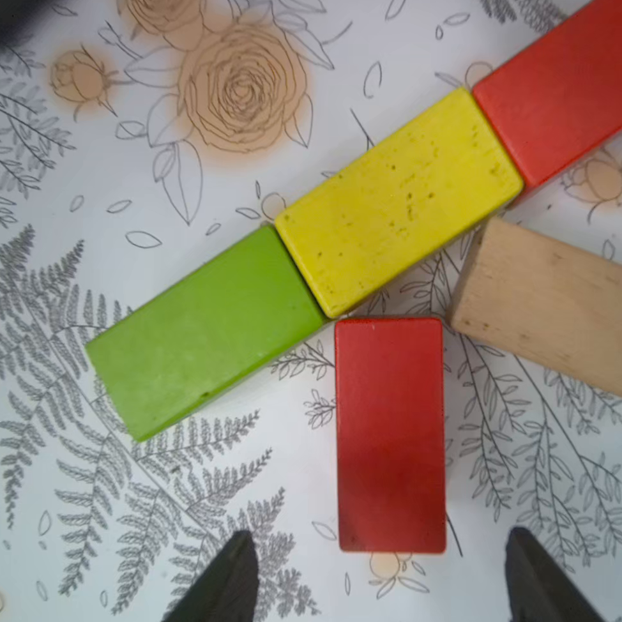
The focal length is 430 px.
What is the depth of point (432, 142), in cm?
11.1
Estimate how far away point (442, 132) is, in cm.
11.0
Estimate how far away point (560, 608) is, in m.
0.071
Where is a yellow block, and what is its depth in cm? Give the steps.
Position in the image: (414, 194)
Edges: (301, 270), (495, 136)
Apparent size = √((495 - 301)² + (270 - 136)²) = 236 px
Physical size ≈ 6.0 cm
Distance from the camera = focal length · physical size / apparent size = 430 · 6.0 / 236 = 10.9 cm
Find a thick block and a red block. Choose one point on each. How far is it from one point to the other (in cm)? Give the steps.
Thick block: pixel (239, 311), depth ≈ 11.5 cm
Red block: pixel (388, 350), depth ≈ 11.4 cm
Gap in the image plane ≈ 4.1 cm
Depth gap = 11.5 - 11.4 = 0.1 cm
Distance = √(gap in the image plane² + depth gap²) = √(4.1² + 0.1²) = 4.1 cm
